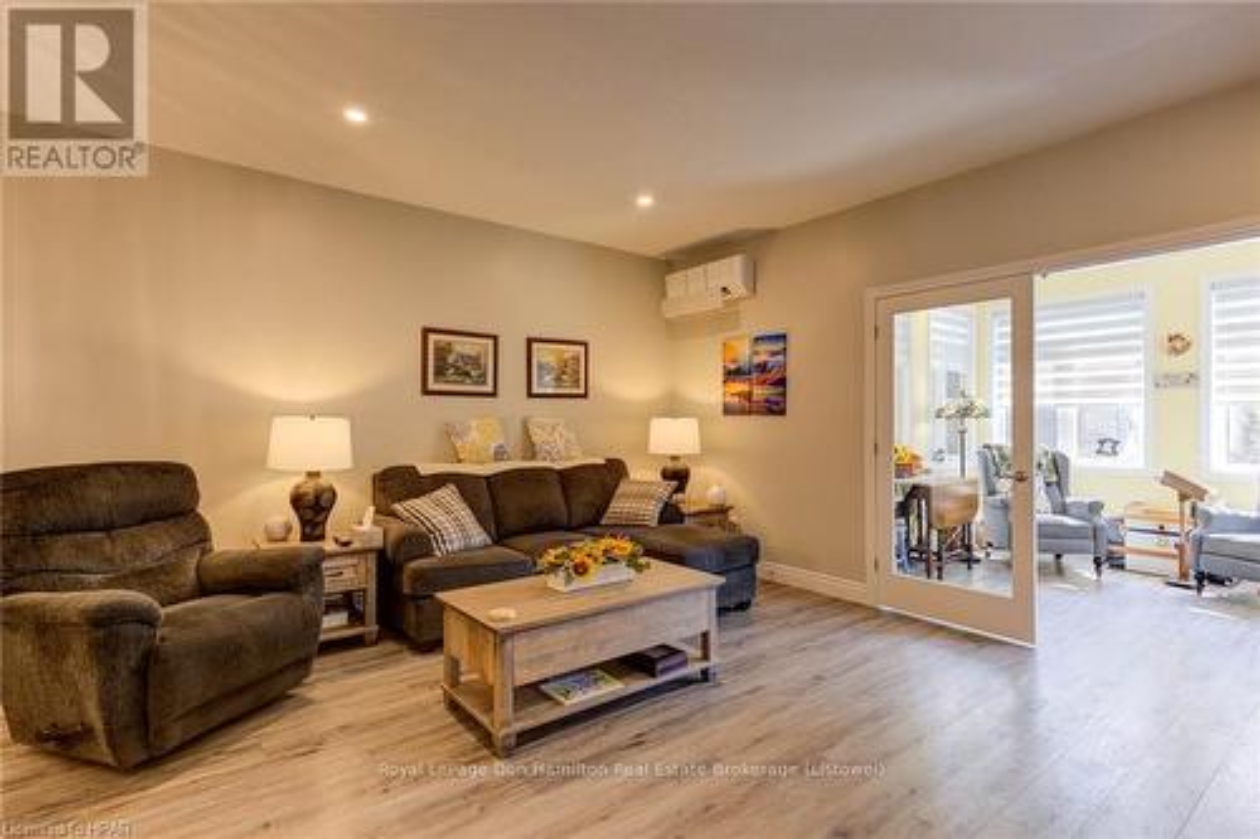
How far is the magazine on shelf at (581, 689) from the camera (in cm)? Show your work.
Edges: (547, 696), (614, 675)
Physical size: about 30.1 cm
Apparent size = sqrt((614 - 547)^2 + (696 - 675)^2) = 70 px
Focal length: about 610 px
Depth = focal length * physical size / apparent size = 610 * 30.1 / 70 = 262.3 cm
